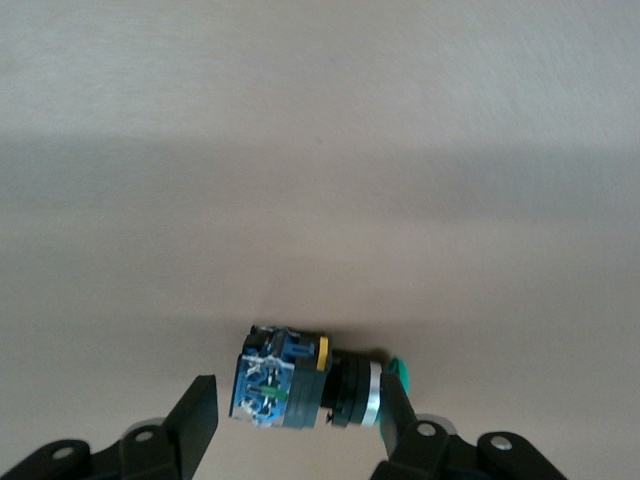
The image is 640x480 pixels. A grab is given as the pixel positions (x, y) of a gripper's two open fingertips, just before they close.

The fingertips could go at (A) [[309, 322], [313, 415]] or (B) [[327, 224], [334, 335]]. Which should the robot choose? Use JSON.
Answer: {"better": "A", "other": "finger_hits_object"}

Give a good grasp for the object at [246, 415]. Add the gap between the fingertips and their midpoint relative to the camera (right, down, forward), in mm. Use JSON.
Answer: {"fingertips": [[216, 372], [396, 368]], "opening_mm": 88, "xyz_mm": [-8, 62, 190]}

